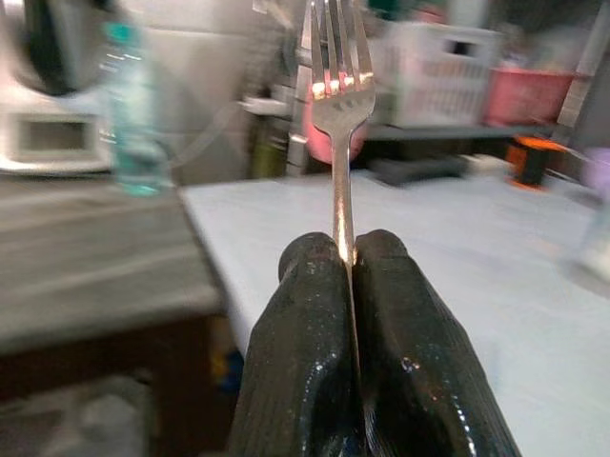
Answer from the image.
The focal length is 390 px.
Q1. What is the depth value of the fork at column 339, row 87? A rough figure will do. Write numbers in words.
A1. One hundred thirty-one millimetres

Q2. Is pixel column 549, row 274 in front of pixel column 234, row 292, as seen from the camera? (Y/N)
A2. N

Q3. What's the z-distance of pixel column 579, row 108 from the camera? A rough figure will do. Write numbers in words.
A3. One thousand twenty-one millimetres

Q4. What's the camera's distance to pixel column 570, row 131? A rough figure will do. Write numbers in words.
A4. One thousand fifty-one millimetres

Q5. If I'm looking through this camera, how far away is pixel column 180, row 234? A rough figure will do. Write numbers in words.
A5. Four hundred eighty-eight millimetres

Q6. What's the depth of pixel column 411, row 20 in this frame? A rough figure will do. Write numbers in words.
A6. Seven hundred ninety-six millimetres

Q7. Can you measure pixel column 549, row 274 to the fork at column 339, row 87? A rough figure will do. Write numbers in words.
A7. Four hundred twenty millimetres

